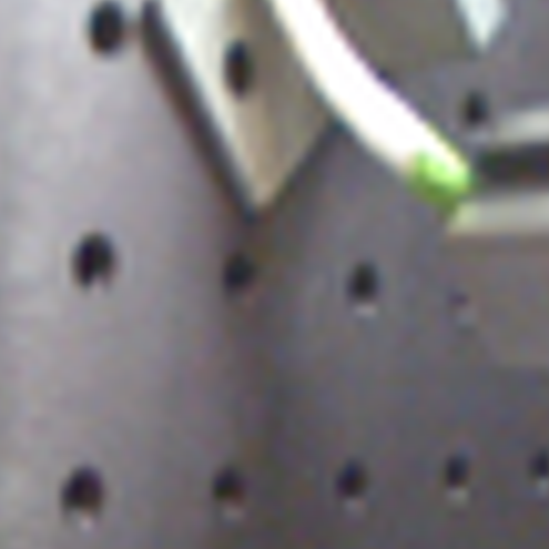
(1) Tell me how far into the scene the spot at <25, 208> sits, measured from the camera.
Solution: about 13.8 cm
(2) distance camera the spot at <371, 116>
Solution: about 14.7 cm
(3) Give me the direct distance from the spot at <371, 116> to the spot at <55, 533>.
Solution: about 6.1 cm
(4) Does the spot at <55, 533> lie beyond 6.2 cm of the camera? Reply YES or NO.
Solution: YES
